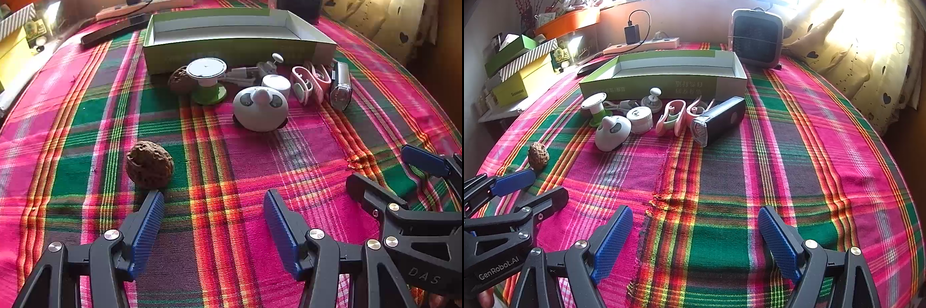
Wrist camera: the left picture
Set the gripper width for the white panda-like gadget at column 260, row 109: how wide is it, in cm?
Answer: 4.5 cm
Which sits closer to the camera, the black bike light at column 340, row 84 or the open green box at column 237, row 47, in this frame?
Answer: the black bike light
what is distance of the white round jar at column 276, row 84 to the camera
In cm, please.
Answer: 17.4 cm
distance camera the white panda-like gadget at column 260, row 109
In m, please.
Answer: 0.155 m
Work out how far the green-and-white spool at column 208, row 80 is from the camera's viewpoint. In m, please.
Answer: 0.168 m
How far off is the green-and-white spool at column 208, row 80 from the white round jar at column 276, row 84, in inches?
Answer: 2.4 in
